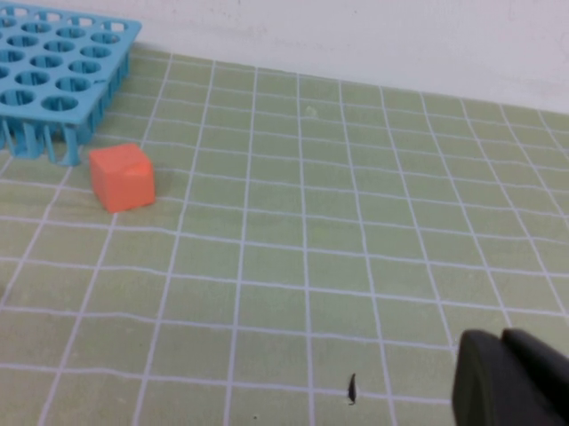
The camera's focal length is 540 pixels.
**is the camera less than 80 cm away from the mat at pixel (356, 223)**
yes

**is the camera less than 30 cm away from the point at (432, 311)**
no

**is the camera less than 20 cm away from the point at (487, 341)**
yes

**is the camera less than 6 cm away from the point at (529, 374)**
no

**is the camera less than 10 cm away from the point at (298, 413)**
no

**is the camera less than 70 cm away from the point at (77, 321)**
yes

